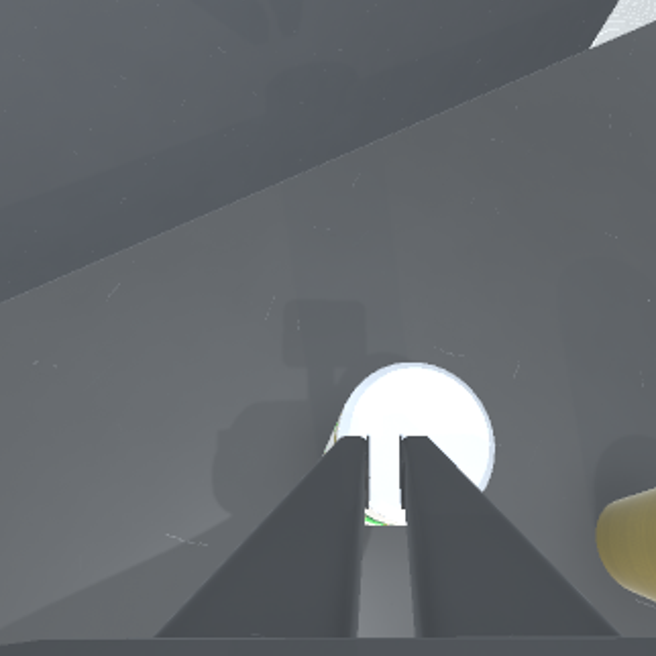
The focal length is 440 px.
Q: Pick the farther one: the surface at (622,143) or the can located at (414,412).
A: the surface at (622,143)
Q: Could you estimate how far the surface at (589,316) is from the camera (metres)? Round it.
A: 0.34 metres
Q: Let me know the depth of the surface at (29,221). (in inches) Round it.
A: 18 inches
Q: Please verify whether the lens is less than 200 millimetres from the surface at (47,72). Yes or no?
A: no
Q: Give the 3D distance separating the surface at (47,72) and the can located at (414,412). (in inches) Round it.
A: 14 inches
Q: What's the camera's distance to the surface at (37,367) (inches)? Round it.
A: 12 inches
